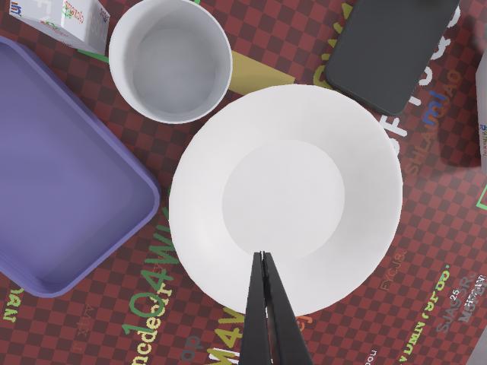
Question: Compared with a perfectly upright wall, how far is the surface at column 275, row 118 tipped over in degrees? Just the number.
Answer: 61

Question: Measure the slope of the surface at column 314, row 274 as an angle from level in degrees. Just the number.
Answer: 28

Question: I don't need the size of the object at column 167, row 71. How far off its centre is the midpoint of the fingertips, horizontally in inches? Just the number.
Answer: 3.8

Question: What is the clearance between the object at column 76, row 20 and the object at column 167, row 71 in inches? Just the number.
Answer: 0.5

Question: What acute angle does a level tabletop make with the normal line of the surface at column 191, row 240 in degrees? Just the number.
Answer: 61

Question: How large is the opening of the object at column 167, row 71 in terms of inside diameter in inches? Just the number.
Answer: 2.3

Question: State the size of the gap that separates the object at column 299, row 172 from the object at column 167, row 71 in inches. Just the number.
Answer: 0.3

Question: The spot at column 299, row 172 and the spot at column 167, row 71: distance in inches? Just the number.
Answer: 4.5

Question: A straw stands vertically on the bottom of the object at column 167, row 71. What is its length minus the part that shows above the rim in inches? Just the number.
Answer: 1.9

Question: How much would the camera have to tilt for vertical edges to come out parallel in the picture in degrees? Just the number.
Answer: 74

